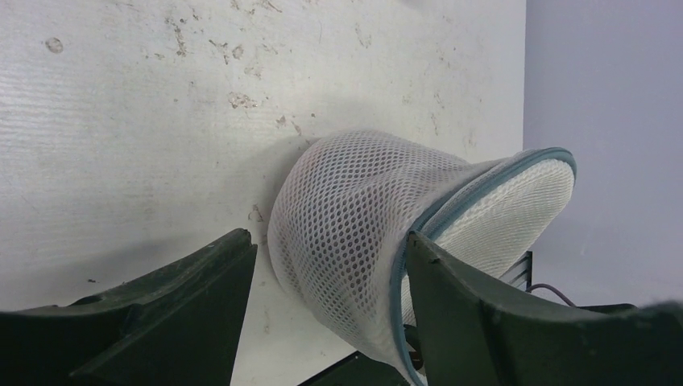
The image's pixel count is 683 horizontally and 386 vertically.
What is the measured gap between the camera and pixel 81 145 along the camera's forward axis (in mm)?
174

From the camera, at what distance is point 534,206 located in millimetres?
210

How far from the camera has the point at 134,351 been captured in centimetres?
6.3

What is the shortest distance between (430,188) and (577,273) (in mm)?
702

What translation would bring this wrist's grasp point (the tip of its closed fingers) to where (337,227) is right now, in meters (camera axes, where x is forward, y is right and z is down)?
(0.036, 0.004, -0.001)

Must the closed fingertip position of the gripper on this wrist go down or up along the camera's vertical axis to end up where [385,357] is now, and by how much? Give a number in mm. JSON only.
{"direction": "down", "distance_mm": 65}

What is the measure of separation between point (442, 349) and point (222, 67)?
21.2 centimetres

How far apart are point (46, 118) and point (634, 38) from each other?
32.82 inches

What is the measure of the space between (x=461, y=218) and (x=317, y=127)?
167 millimetres

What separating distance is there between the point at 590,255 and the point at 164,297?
807mm

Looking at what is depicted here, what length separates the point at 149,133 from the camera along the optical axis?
19.7cm

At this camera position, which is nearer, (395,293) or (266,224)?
(395,293)

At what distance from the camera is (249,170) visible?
0.245 metres

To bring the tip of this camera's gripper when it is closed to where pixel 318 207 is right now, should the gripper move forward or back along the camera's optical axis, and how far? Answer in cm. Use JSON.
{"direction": "forward", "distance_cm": 4.7}

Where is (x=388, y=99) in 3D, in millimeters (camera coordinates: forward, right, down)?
(361, 51, -102)

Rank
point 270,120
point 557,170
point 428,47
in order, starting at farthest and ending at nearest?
1. point 428,47
2. point 270,120
3. point 557,170

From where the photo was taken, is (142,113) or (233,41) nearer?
(142,113)

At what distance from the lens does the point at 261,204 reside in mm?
254

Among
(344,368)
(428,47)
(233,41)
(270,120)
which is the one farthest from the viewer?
(428,47)

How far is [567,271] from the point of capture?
70.6cm

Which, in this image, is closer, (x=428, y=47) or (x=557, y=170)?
(x=557, y=170)

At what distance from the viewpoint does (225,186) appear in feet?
0.762

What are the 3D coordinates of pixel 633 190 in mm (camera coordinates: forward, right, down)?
(623, 532, -12)

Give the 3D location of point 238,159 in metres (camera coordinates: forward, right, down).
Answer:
(0.239, -0.069, -0.026)

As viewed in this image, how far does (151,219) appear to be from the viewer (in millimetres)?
200

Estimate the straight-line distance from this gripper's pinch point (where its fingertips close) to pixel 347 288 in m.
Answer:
0.044

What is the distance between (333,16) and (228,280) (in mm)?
261
